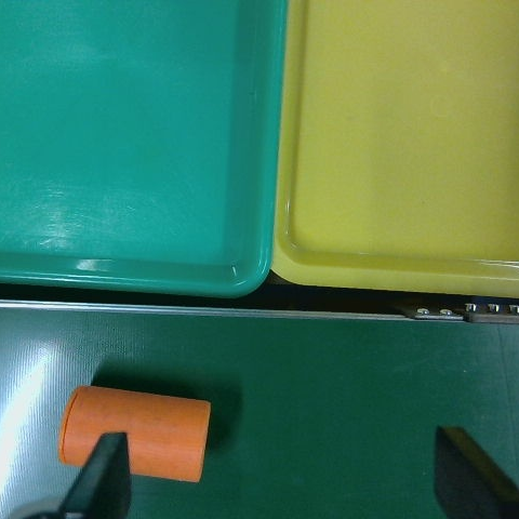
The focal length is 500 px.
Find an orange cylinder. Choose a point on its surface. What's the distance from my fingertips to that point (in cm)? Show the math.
Where the fingertips would meet: pixel (278, 440), depth ≈ 16.0 cm
Orange cylinder: pixel (165, 427), depth ≈ 28.2 cm
Forward = object depth - fingertip depth = 28.2 - 16.0 = 12.2 cm
Right of the fingertips ≈ -5.4 cm
Down from the fingertips ≈ 3.7 cm
Distance = √(forward² + right² + down²) = √(12.2² + (-5.4)² + 3.7²) = 13.8 cm
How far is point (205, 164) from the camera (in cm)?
37.0
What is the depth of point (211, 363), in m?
0.315
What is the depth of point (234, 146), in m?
0.368
